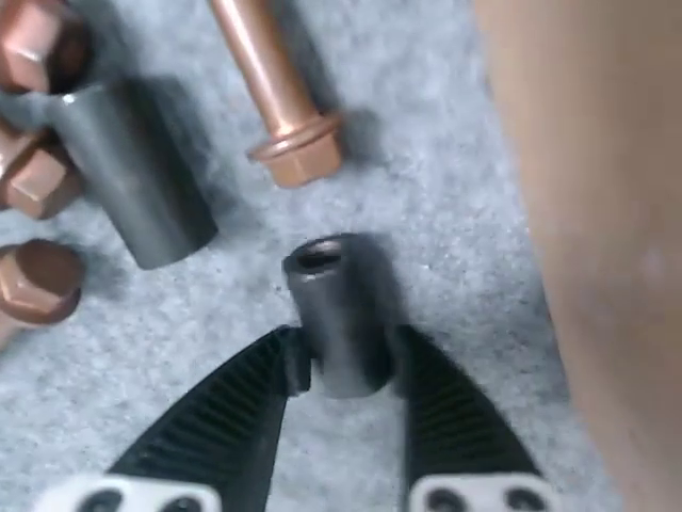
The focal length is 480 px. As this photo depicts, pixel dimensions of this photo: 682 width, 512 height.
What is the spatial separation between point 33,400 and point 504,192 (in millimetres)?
132

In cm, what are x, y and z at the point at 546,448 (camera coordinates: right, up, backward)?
(5.3, -5.2, -13.1)

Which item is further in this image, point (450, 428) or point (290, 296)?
point (290, 296)

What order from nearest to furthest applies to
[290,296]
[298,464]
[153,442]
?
[153,442]
[290,296]
[298,464]

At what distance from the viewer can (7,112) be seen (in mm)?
95

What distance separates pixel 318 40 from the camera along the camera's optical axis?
8.8 cm

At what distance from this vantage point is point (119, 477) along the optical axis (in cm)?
7.6

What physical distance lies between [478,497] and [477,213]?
54 millimetres

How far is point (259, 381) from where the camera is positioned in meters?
0.103

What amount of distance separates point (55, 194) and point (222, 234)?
0.032 meters

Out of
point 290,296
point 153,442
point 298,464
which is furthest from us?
point 298,464

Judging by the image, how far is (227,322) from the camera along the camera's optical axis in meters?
0.116

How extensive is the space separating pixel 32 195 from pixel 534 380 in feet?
0.384

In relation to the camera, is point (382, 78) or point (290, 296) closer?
point (382, 78)

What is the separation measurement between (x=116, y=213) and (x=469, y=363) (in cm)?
8.6

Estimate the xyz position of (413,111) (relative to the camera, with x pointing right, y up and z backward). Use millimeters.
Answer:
(12, 28, -93)

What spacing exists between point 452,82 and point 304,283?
0.049 metres

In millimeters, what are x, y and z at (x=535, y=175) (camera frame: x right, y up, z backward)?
(35, 16, -93)

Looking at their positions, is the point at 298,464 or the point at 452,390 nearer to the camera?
the point at 452,390

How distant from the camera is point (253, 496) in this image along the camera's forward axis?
88 mm

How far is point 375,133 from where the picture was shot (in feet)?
0.313

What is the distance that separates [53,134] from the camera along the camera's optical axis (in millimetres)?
88

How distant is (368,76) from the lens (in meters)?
0.091
